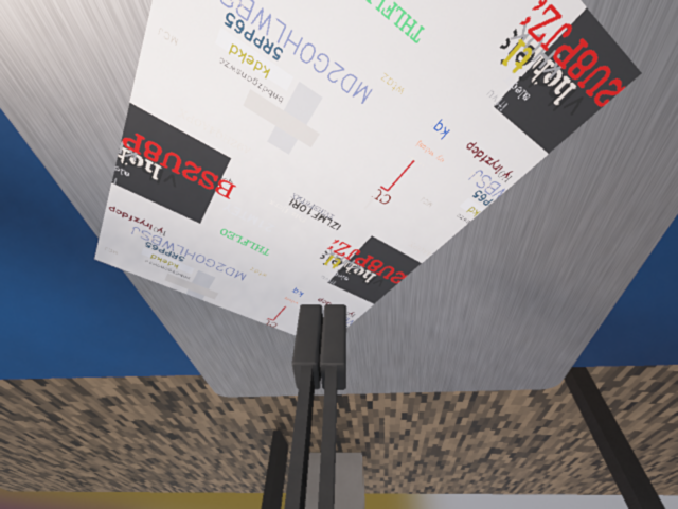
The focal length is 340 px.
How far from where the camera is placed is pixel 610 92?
172 mm

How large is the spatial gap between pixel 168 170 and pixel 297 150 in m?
0.082

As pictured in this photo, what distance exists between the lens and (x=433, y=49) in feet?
0.528

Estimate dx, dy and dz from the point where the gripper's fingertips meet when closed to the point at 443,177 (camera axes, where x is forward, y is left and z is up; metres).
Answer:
(0.062, -0.070, 0.075)

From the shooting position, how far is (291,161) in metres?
0.202

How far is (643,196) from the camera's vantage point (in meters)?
0.213

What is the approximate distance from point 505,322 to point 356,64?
0.251 m

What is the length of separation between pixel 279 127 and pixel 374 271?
12.8 cm

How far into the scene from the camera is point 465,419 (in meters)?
2.423

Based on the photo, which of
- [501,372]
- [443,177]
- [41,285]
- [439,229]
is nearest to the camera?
[443,177]

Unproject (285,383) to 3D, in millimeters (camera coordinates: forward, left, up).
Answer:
(389, 62, -149)

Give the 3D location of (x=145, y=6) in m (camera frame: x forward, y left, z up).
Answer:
(0.153, 0.088, 0.112)

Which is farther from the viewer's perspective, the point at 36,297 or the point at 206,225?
the point at 36,297

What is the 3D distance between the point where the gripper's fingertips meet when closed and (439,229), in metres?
0.125

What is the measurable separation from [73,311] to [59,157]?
0.553ft

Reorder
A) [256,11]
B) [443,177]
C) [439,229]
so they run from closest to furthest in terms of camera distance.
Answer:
1. [256,11]
2. [443,177]
3. [439,229]

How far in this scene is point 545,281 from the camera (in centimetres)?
26.6

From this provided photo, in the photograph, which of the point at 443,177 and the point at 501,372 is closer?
the point at 443,177

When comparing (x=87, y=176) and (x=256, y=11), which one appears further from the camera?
(x=87, y=176)

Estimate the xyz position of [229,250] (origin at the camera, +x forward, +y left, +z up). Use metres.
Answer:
(0.252, 0.082, 0.003)

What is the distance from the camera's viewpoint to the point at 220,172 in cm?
20.8

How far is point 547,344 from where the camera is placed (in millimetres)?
323

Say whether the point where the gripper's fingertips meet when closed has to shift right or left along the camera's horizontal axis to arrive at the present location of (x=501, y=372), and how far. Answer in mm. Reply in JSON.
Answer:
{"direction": "right", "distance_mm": 181}

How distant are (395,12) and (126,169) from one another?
0.176 meters

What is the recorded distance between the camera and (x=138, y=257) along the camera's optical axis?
25.9cm

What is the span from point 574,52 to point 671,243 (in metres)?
0.170
